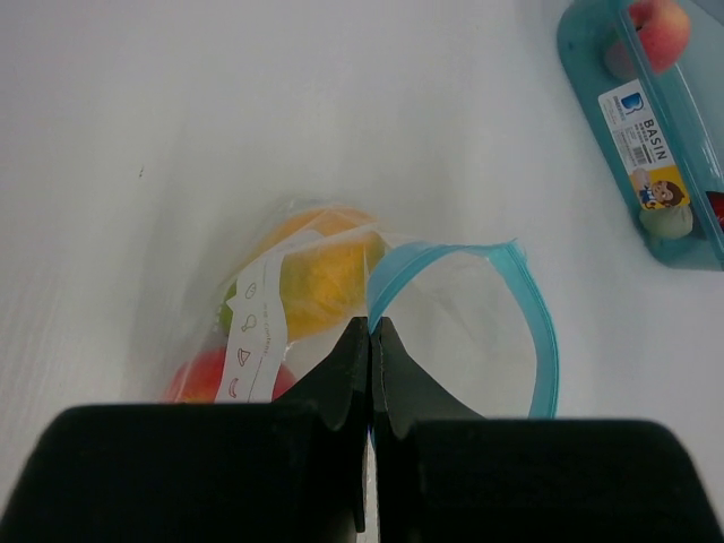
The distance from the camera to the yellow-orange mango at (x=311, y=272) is 24.4 centimeters.
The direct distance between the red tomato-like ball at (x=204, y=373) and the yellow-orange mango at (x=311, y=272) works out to 8.9 centimeters.
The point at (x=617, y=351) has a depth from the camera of 43.5 centimeters.
